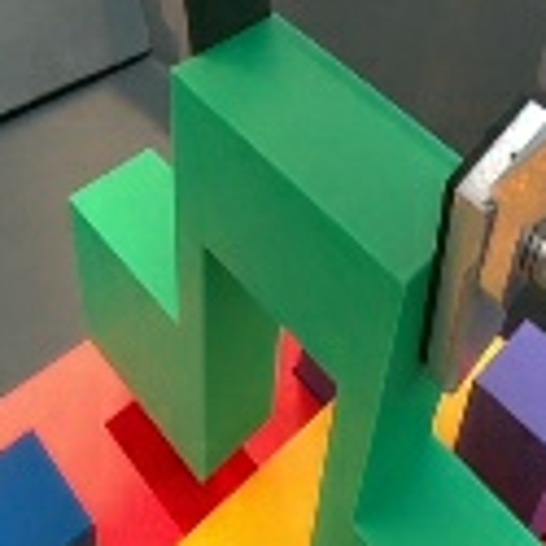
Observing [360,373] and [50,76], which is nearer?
[360,373]

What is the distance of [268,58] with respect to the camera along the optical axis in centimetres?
14.1

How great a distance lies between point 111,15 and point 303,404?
32.8 centimetres

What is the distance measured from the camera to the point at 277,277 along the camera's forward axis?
0.435 ft

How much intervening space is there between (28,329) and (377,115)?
0.886 ft

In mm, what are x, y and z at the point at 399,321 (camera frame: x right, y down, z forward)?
(21, 6, 111)

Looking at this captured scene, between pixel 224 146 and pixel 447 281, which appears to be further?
pixel 224 146

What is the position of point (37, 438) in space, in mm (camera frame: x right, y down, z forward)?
(-62, 33, 179)

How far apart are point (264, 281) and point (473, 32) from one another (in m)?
0.248

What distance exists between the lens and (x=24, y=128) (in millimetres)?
460

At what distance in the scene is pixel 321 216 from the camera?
116 millimetres

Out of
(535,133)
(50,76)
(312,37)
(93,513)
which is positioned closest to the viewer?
(535,133)

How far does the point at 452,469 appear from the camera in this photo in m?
0.152

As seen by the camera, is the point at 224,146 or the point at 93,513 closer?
the point at 224,146

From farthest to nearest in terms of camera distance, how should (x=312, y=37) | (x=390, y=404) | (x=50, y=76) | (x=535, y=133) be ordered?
(x=50, y=76)
(x=312, y=37)
(x=390, y=404)
(x=535, y=133)

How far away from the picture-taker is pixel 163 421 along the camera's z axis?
202mm

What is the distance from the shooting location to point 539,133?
0.335 feet

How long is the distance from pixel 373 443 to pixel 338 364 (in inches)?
0.53

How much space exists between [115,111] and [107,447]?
0.269 m

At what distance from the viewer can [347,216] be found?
0.115 meters

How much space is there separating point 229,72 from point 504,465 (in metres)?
0.125

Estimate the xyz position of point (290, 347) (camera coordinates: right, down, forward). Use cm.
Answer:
(0.7, 2.3, 28.2)

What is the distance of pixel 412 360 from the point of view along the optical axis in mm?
122
